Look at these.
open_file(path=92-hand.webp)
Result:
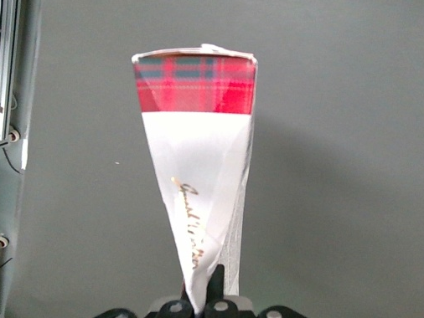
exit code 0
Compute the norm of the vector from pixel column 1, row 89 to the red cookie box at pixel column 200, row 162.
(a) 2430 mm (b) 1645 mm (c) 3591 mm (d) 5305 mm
b

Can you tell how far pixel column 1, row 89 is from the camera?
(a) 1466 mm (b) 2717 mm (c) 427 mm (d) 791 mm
a

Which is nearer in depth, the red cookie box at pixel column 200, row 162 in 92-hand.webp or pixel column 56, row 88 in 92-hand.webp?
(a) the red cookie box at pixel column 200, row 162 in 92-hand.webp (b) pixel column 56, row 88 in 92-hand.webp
a

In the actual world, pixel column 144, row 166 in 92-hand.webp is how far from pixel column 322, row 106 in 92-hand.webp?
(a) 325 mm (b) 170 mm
a

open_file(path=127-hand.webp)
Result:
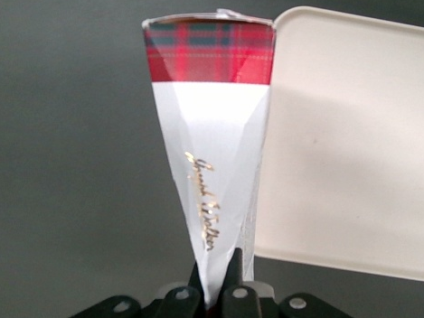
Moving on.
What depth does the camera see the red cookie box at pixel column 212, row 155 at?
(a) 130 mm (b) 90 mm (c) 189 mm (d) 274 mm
a

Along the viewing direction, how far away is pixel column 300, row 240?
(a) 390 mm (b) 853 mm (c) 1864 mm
a

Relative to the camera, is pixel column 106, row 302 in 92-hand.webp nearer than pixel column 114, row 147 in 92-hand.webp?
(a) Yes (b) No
b

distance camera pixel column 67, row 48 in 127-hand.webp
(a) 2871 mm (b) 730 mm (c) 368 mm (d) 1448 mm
c

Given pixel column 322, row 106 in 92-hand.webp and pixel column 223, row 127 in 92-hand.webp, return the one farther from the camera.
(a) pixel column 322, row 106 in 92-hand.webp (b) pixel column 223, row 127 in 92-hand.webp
a

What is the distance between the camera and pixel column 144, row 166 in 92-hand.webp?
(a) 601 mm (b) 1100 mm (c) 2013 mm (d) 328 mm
a

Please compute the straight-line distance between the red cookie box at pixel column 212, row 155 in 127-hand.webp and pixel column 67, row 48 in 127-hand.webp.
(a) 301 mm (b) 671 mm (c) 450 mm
a

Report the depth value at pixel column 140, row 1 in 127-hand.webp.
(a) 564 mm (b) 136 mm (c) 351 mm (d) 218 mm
c

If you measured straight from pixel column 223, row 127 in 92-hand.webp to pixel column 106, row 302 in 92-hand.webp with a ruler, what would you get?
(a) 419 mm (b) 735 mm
b

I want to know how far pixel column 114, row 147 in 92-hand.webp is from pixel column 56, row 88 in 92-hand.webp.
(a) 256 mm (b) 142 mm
b

